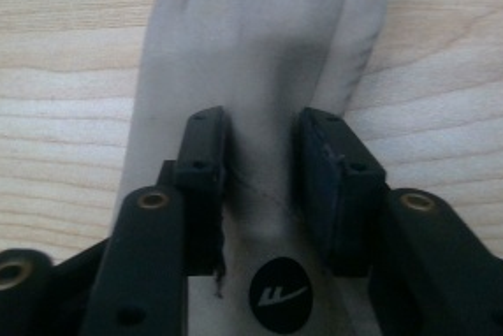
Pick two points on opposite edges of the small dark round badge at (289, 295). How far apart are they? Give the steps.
True size ≈ 1.3 cm
Endpoints: (250, 295), (312, 295)
Size in the image = 312 - 250 = 62 px
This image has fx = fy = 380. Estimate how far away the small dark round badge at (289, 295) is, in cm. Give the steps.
Distance = focal length × true size / size in the image = 380 × 1.3 / 62 = 8.0 cm
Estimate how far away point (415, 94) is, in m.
0.12
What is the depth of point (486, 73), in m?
0.12
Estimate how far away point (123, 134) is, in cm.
13.0
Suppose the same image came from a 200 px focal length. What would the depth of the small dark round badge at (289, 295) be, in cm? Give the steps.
Distance = focal length × true size / size in the image = 200 × 1.3 / 62 = 4.2 cm
